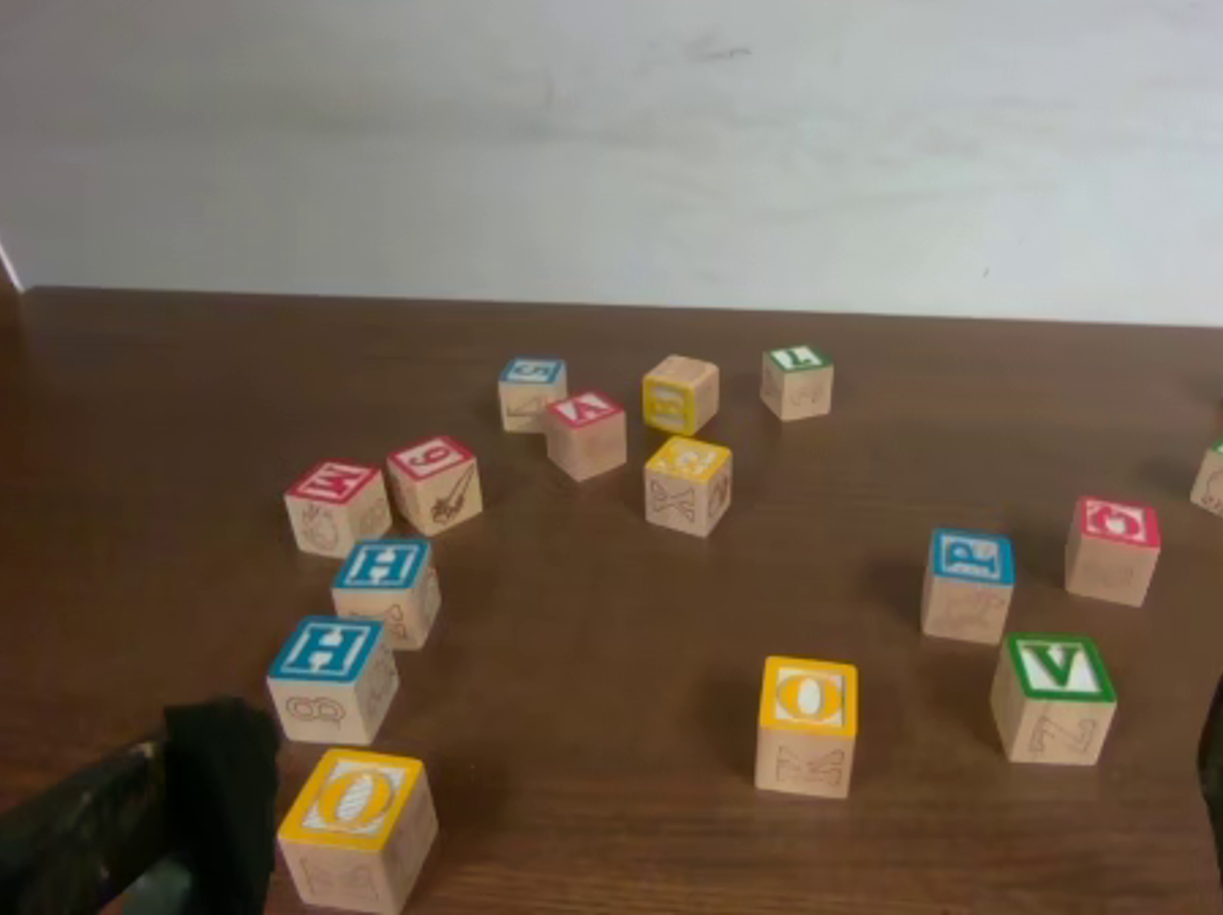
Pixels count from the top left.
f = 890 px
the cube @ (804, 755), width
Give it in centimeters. It's about 3cm across.
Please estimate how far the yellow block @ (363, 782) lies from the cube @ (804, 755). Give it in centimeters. Somewhere around 13cm.
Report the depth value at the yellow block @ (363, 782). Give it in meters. 0.26m.
